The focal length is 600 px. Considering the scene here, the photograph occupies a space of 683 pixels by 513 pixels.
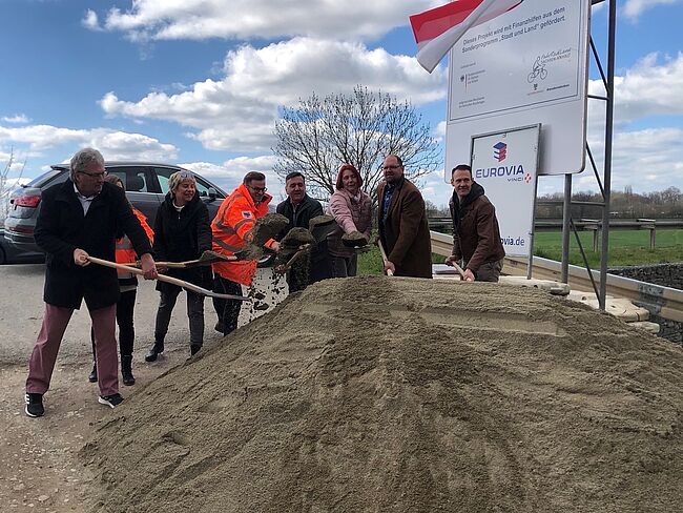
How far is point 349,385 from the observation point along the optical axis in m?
3.12

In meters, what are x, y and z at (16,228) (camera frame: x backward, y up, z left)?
(-9.41, 0.43, 5.06)

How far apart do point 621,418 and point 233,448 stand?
75.1 inches

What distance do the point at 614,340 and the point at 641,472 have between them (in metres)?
1.05

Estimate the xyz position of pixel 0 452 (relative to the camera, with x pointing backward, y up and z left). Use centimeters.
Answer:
(-377, -122, 213)

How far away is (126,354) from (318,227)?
6.47ft

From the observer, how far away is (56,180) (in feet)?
30.5

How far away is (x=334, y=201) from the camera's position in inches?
210

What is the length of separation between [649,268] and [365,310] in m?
13.0

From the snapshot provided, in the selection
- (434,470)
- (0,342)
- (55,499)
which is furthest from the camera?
(0,342)

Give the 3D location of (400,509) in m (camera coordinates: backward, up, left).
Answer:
(-2.56, -1.07, -0.25)

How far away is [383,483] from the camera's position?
104 inches

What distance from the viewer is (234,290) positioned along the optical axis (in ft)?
18.1

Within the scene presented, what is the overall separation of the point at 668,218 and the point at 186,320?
704 inches

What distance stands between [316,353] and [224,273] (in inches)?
84.7

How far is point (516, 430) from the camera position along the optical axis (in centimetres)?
288

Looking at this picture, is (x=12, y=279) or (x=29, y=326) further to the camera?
(x=12, y=279)

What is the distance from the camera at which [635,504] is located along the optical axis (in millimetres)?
2607

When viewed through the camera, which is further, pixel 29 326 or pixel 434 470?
pixel 29 326

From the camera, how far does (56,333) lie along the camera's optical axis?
4.40 m

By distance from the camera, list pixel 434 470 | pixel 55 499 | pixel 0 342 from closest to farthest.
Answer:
1. pixel 434 470
2. pixel 55 499
3. pixel 0 342

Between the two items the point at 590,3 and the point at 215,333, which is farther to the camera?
the point at 215,333

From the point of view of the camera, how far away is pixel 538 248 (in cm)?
1423
